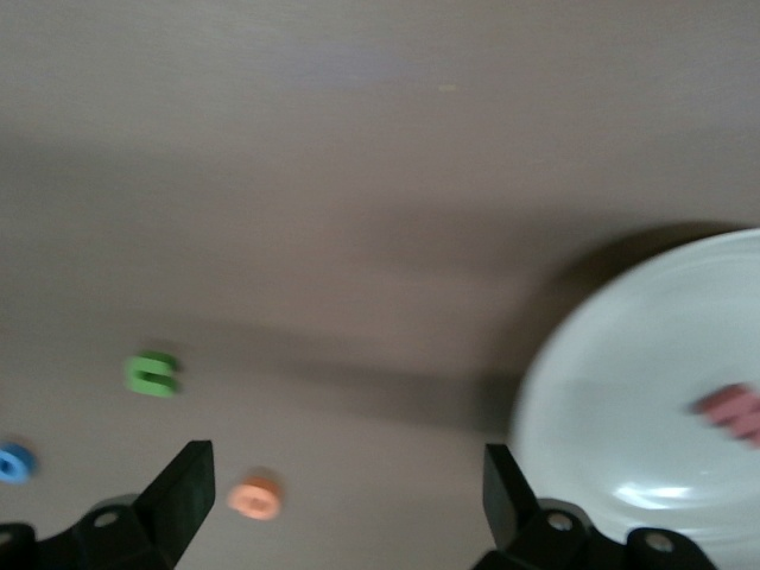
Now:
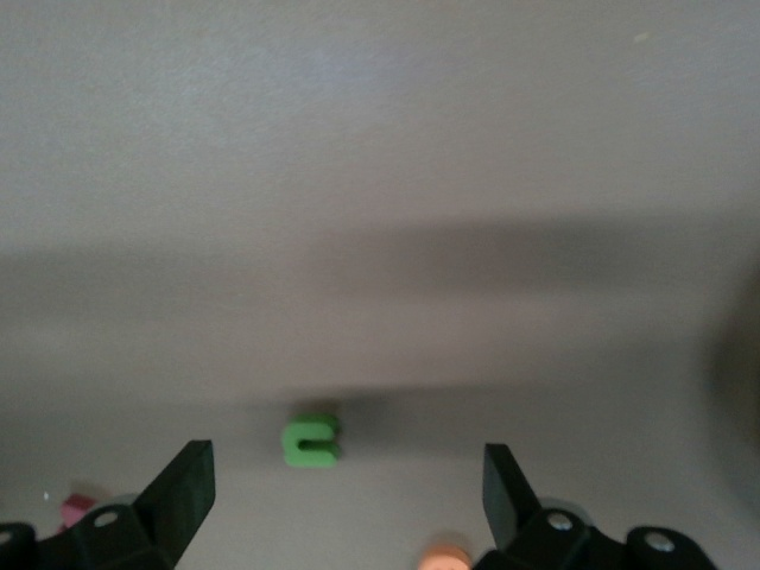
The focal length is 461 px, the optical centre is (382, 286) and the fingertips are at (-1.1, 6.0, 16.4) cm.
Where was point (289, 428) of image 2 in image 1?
[135, 360]
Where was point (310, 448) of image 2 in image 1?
[151, 380]
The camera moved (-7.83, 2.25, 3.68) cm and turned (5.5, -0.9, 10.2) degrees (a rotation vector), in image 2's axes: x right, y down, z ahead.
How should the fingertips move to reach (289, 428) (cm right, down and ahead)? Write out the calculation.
Match in image 1: (135, 360)
Lens distortion: small
With the camera's turn undone = (135, 360) rotated by (-5.5, 0.9, -10.2) degrees = (159, 448)
Disparity in x = 159 − 289 = -130 px
Pixels from centre = 159 − 382 = -223 px
Depth = (focal length × move right − pixels from centre × move ahead) / disparity = (461 × (-7.83) − (-223) × 3.68) / (-130) = (-3609.63 − (-820.64)) / (-130) = -2788.99 / (-130) = 21.5 cm
Right of the camera = (x − centre x) × depth / focal length = (289 − 382) × 21.5 / 461 = -4.3 cm
Down from the camera = (y − centre y) × depth / focal length = (428 − 286) × 21.5 / 461 = 6.6 cm
From the fingertips = (right, down, depth) − fingertips = (-4.3, 6.6, 21.5) − (-1.1, 6.0, 16.4) = (-3.2, 0.6, 5.1) cm
Would the fingertips close on that exact spot? no
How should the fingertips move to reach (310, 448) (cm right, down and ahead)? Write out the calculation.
Match in image 1: (151, 380)
Lens distortion: small
With the camera's turn undone = (151, 380) rotated by (-5.5, 0.9, -10.2) degrees = (178, 466)
Disparity in x = 178 − 310 = -132 px
Pixels from centre = 178 − 382 = -204 px
Depth = (focal length × move right − pixels from centre × move ahead) / disparity = (461 × (-7.83) − (-204) × 3.68) / (-132) = (-3609.63 − (-750.72)) / (-132) = -2858.91 / (-132) = 21.7 cm
Right of the camera = (x − centre x) × depth / focal length = (310 − 382) × 21.7 / 461 = -3.4 cm
Down from the camera = (y − centre y) × depth / focal length = (448 − 286) × 21.7 / 461 = 7.6 cm
From the fingertips = (right, down, depth) − fingertips = (-3.4, 7.6, 21.7) − (-1.1, 6.0, 16.4) = (-2.3, 1.6, 5.3) cm
Would the fingertips close on that exact spot? no
